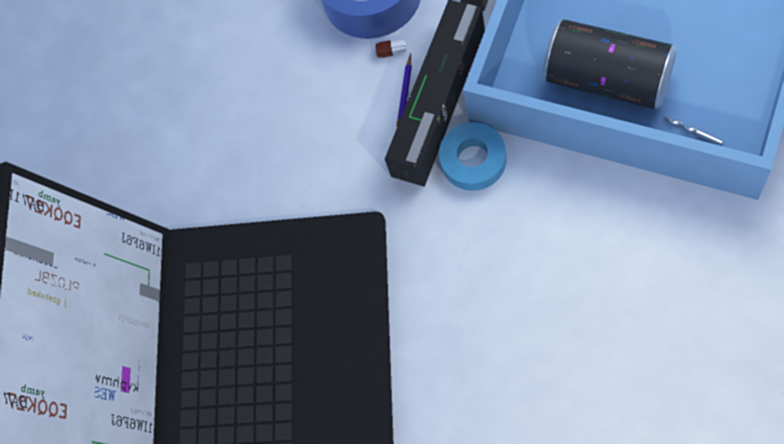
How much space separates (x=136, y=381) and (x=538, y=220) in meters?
0.426

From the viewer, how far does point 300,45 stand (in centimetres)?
122.0

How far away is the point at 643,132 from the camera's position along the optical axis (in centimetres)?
104.1

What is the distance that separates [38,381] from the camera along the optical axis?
3.142 ft

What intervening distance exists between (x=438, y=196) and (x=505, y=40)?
182 mm

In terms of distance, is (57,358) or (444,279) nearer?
(57,358)

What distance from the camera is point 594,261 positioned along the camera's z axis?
1082 mm

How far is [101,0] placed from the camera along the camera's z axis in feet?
4.204

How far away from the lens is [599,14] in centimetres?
117.5

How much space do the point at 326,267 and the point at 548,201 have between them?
0.768 feet

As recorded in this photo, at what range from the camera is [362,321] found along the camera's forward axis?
1082 millimetres

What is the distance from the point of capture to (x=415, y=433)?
1047 millimetres

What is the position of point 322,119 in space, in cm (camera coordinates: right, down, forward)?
(-7.5, -11.0, 118.2)

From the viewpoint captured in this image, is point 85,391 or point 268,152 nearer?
point 85,391

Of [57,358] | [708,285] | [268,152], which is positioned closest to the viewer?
[57,358]

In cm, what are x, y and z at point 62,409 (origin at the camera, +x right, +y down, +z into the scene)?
(-29.2, 16.6, 97.4)

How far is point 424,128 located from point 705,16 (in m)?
0.324
